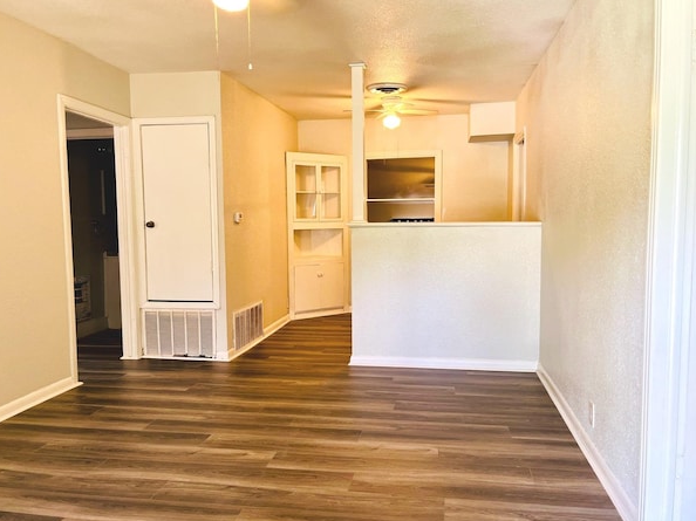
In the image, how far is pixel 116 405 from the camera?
328cm

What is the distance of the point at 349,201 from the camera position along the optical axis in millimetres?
6522

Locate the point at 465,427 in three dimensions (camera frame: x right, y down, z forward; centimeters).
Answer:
(68, 96, 282)

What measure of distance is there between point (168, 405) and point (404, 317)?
1.90 meters

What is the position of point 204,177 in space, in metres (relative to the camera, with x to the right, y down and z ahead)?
(-1.24, -0.72, 4.26)

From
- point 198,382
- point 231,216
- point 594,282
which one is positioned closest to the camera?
point 594,282

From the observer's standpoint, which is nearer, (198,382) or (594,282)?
(594,282)

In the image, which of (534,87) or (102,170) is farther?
(102,170)

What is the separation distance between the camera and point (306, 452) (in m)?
2.54

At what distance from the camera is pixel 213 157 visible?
423cm

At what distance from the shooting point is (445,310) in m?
3.99

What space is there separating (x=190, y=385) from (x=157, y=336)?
3.20 feet

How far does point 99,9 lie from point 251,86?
1.84m

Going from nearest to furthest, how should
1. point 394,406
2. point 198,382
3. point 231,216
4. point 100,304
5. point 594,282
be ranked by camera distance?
point 594,282 → point 394,406 → point 198,382 → point 231,216 → point 100,304

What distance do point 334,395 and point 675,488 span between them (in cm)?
209

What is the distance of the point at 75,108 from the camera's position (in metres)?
3.67

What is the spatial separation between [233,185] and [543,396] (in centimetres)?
308

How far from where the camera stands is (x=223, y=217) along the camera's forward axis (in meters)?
4.27

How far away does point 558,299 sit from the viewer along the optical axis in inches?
126

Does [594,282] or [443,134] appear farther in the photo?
[443,134]

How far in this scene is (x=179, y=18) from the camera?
312 centimetres

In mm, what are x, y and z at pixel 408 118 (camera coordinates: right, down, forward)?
(769, -1806, 6281)

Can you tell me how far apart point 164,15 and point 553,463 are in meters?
3.37
